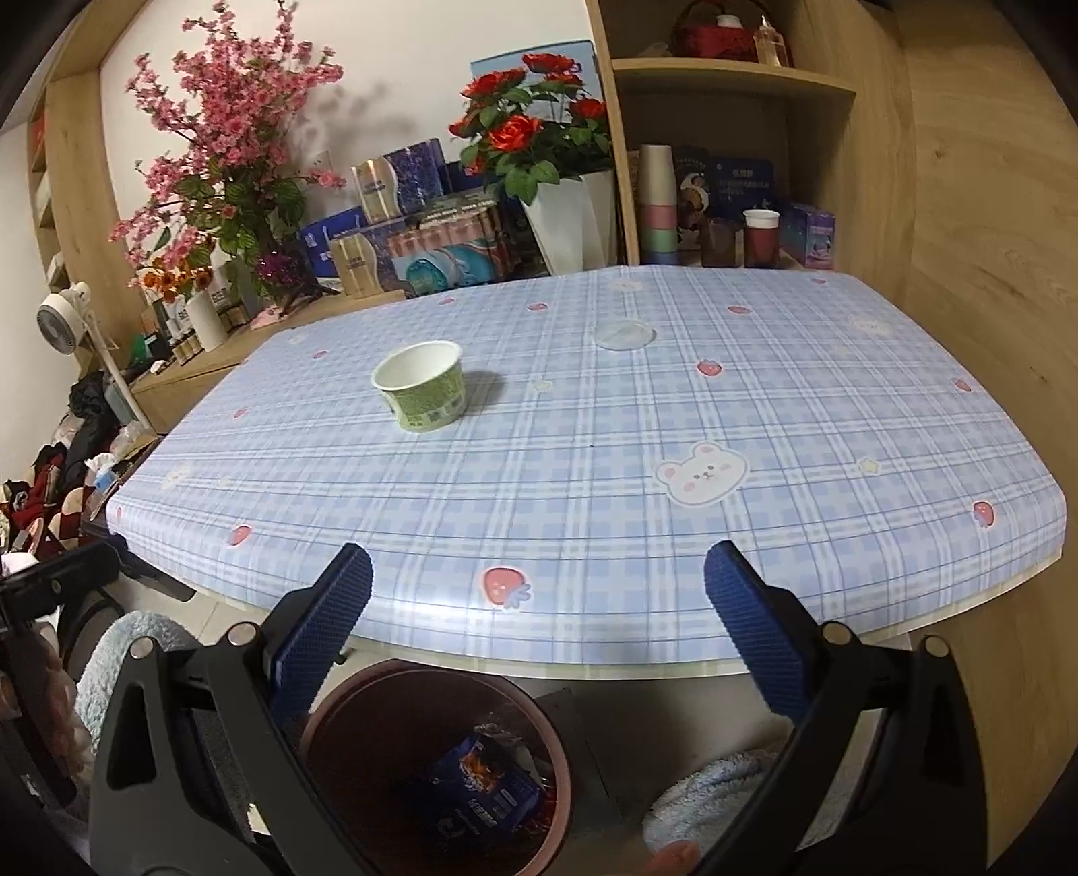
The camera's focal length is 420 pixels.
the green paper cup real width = 7 centimetres
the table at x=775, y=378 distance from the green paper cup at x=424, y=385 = 31 centimetres
